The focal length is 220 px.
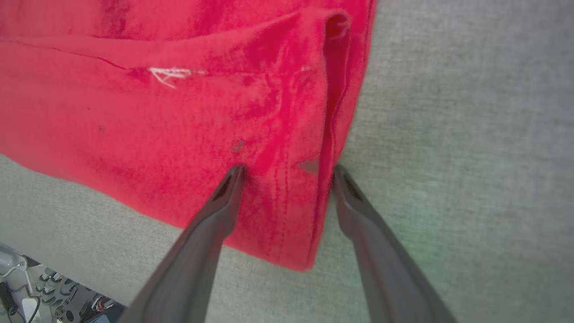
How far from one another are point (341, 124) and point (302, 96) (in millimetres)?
20

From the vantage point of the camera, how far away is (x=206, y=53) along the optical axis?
101 millimetres

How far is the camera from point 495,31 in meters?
0.078

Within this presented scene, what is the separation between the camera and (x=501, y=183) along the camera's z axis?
0.082 m

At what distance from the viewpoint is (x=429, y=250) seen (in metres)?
0.091

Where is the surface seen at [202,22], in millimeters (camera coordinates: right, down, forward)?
(-40, -66, 104)

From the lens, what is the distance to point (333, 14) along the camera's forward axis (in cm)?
8.3

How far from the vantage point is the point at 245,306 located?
0.118 meters

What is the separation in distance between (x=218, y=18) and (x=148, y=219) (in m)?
0.120

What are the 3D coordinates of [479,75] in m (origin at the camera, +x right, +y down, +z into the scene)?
(0.074, -0.032, 0.080)

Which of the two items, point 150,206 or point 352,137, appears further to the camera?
point 150,206

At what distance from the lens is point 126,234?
5.42 inches

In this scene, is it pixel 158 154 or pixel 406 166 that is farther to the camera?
pixel 158 154

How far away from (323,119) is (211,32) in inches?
2.68

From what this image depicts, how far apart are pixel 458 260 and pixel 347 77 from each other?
0.295ft

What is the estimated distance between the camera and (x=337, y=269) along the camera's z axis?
0.335 feet

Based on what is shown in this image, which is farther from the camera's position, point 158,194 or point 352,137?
point 158,194

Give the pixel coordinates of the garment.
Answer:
[223,117]
